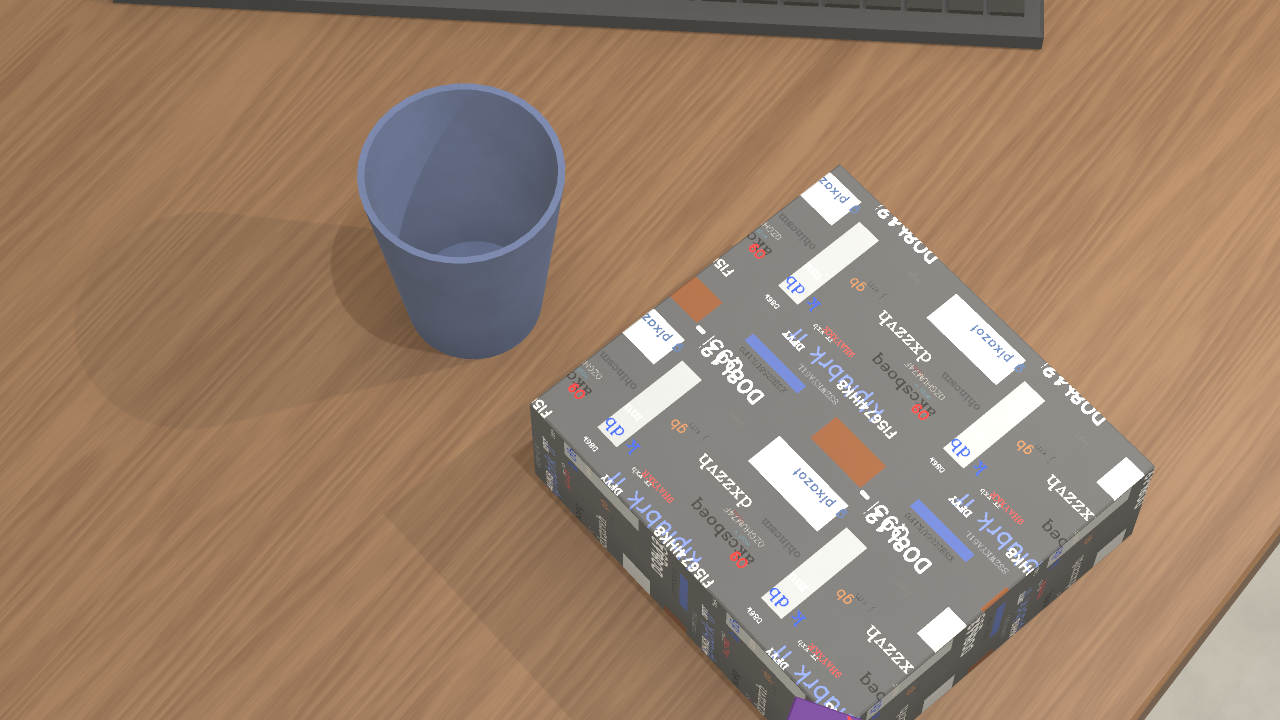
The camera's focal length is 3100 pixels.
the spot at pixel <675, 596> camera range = 1.29 metres
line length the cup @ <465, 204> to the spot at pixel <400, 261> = 0.09 metres
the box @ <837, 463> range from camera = 1.27 metres
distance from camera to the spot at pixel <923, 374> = 1.29 metres
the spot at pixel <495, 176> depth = 1.35 metres
